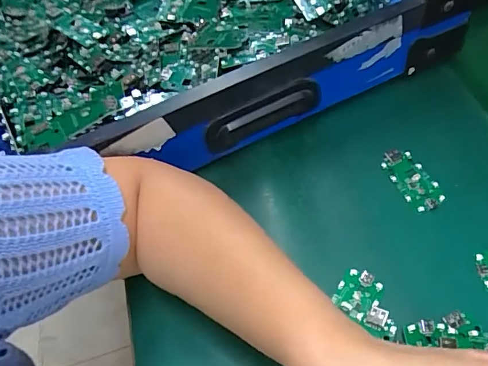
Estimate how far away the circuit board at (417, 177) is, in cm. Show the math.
Edges: (385, 151), (437, 207)
Real size ≈ 6.5 cm
Apparent size = √((437 − 385)² + (207 − 151)²) = 76 px
Focal length ≈ 420 px
Depth = focal length × real size ÷ apparent size = 420 × 6.5 ÷ 76 = 35.9 cm
